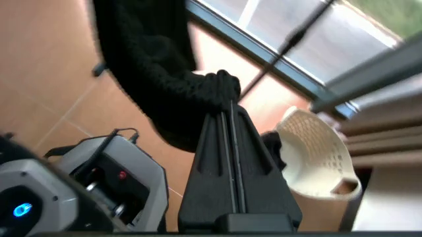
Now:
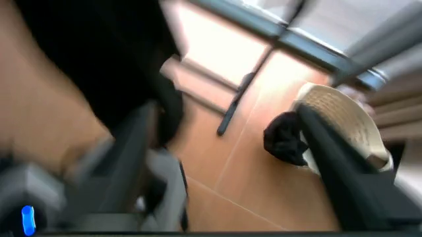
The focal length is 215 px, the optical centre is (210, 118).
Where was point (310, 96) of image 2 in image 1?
[293, 119]
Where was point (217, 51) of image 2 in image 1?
[211, 66]
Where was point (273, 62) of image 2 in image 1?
[263, 84]
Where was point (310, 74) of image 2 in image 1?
[293, 99]
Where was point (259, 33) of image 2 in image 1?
[251, 55]
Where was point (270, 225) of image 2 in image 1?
out of view
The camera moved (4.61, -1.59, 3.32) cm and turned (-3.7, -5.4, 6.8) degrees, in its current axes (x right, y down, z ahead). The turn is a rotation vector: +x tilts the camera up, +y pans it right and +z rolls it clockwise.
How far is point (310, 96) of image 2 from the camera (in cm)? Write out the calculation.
Same point in image 1: (293, 119)
Lens distortion: small
Corrected for the turn = (293, 119) rotated by (3.7, 5.4, -6.8) degrees = (316, 93)
Disparity in x = 316 - 310 = 6 px, too small to triangulate
Depth by eye ~ 106.9 cm
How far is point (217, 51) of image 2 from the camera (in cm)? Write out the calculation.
Same point in image 1: (211, 66)
Lens distortion: small
Corrected for the turn = (211, 66) rotated by (3.7, 5.4, -6.8) degrees = (224, 50)
Disparity in x = 224 - 217 = 7 px, too small to triangulate
Depth by eye ~ 134.3 cm
